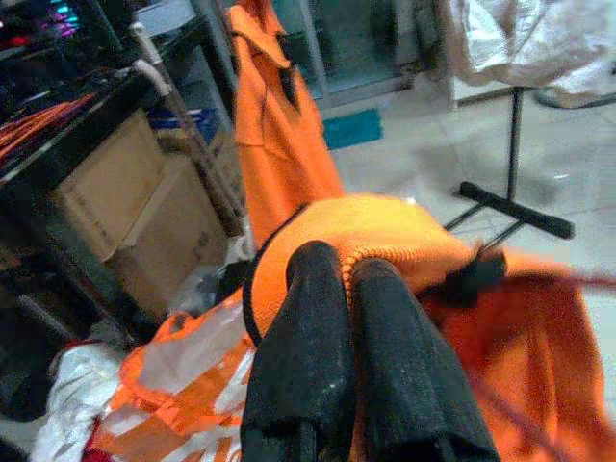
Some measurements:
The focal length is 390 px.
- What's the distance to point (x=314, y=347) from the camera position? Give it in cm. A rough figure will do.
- 6 cm.
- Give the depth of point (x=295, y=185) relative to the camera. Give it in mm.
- 608 mm.
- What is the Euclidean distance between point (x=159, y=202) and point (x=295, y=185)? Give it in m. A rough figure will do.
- 0.54 m.
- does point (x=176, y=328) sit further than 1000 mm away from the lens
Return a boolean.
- False
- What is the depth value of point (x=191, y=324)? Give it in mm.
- 769 mm.
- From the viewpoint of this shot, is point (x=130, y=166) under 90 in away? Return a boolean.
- True
